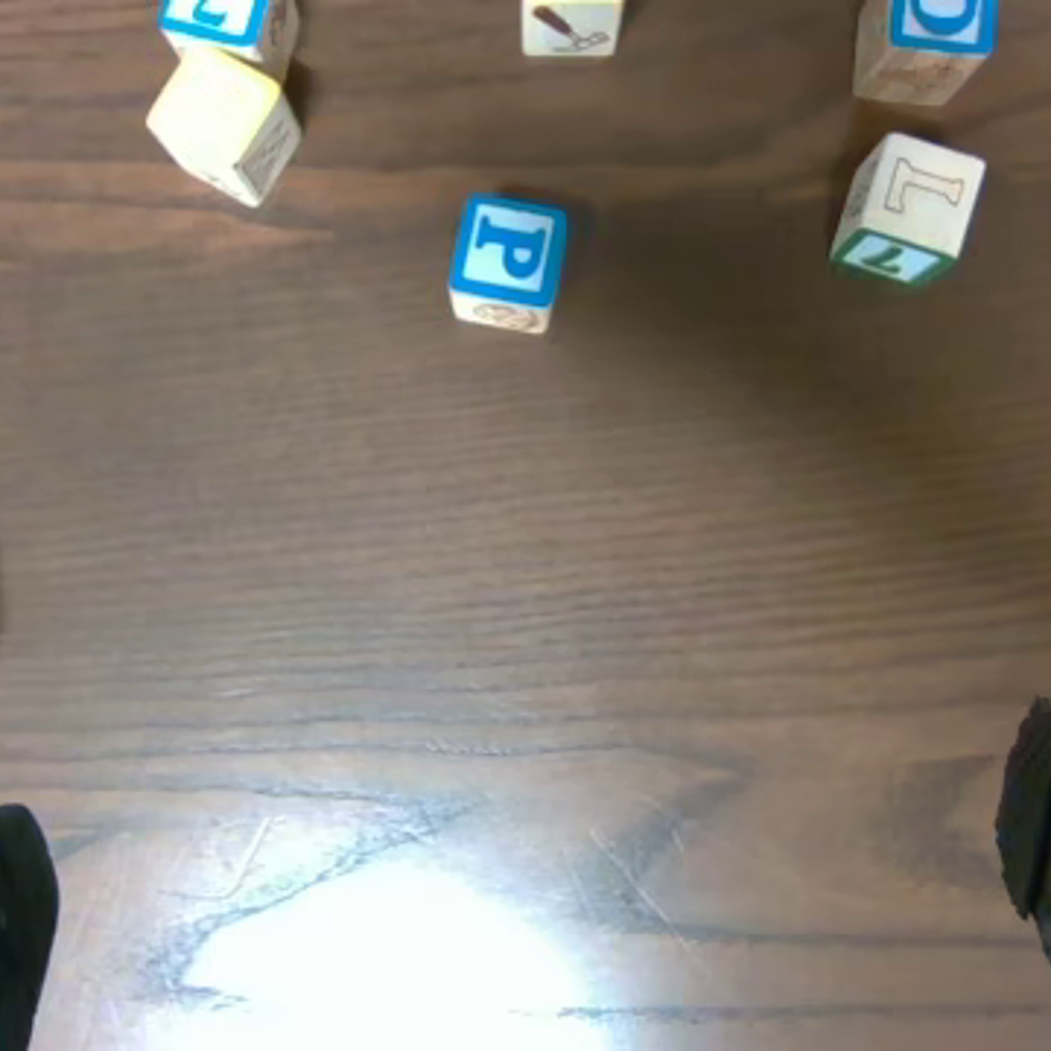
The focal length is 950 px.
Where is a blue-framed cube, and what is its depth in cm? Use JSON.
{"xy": [515, 232], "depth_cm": 27.3}
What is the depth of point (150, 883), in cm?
29.0
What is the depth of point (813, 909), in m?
0.290
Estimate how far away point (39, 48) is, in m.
0.308
